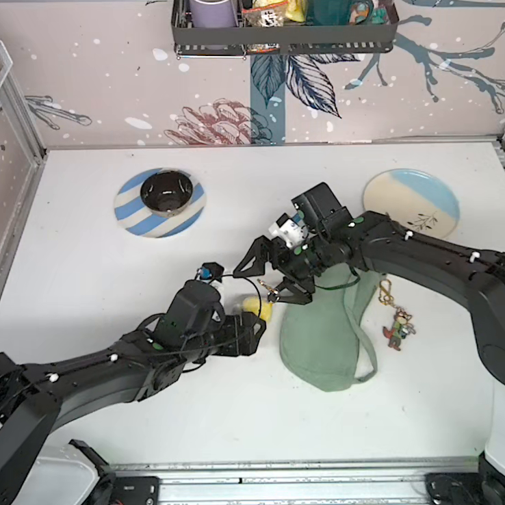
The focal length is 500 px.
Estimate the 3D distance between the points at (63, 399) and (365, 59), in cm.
93.8
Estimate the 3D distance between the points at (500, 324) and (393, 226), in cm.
19.5
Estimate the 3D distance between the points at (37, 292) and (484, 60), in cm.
109.3
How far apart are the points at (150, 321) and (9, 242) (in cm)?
57.9
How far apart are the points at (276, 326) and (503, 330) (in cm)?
48.4
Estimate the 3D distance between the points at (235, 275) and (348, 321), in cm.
23.0
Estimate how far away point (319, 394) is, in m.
0.843
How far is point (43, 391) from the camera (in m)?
0.470
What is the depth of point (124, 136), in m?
1.254
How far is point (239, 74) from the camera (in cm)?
114.9
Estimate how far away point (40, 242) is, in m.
1.064
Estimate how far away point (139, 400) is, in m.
0.628
